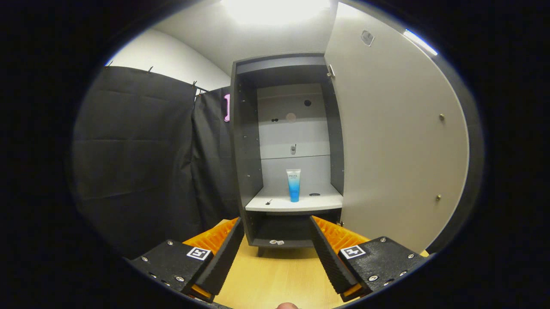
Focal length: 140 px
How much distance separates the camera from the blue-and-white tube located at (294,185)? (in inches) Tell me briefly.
I'd estimate 18.8 inches.
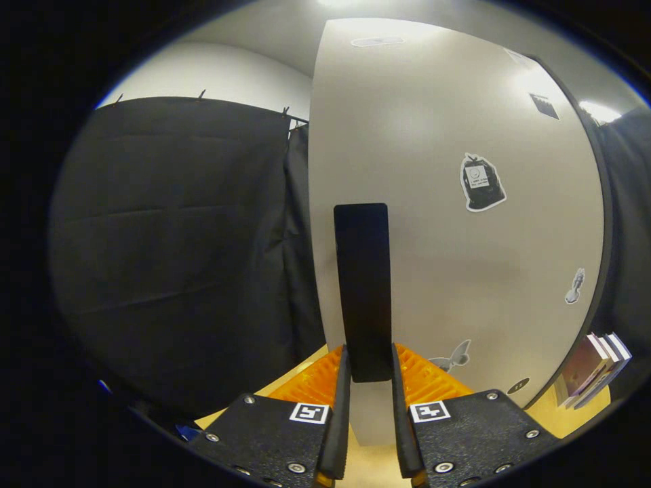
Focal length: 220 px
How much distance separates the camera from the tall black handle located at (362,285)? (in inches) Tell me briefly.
I'd estimate 5.0 inches.
